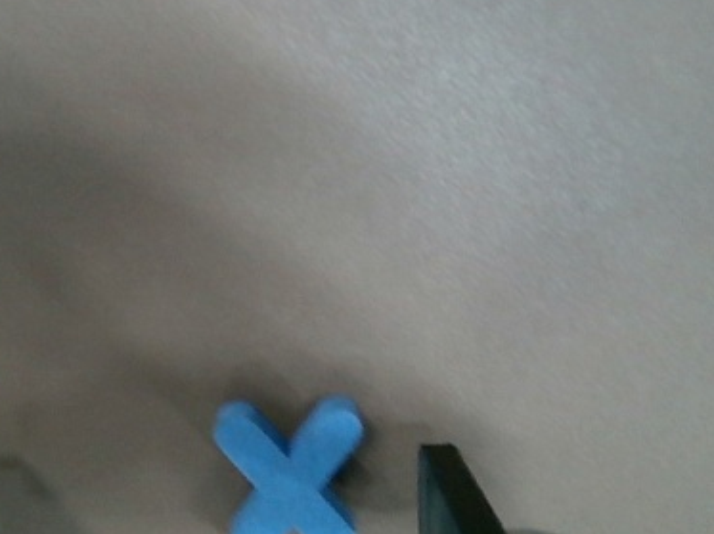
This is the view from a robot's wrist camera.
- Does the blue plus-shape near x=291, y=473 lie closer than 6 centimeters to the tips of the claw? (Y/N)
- Y
